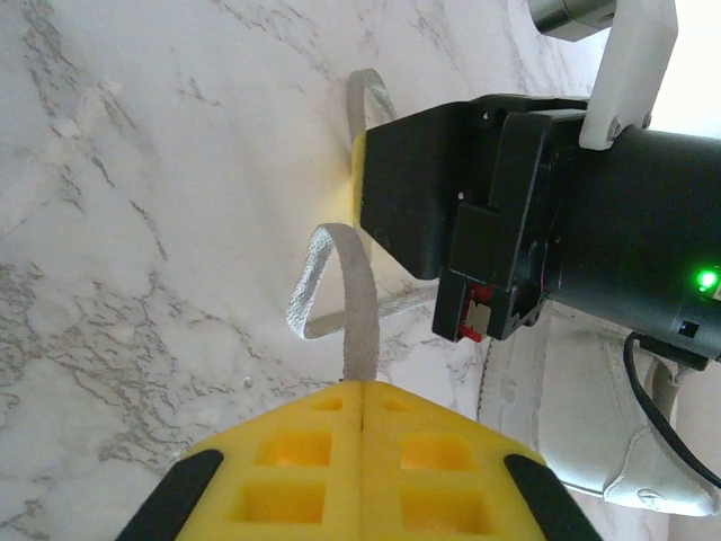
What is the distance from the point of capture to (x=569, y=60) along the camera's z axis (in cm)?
40.1

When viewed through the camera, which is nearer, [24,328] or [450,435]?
[450,435]

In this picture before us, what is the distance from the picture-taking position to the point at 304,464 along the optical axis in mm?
75

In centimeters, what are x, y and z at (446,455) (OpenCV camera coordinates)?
(1.5, 3.1, 7.3)

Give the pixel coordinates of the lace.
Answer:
(358, 306)

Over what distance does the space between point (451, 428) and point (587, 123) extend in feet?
0.287

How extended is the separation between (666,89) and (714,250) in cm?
62.9

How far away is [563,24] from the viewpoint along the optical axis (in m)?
0.128

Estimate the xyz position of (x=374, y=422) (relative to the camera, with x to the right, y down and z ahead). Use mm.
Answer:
(3, 26, 74)

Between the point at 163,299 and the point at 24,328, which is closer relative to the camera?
the point at 24,328

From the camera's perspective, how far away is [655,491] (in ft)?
0.688

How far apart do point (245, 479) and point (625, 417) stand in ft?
0.733

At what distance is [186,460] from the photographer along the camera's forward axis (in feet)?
0.207

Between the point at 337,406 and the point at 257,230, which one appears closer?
the point at 337,406

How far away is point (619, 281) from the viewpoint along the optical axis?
0.370 feet

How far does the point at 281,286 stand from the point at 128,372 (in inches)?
2.37

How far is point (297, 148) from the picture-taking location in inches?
6.99

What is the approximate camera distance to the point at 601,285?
0.384 ft
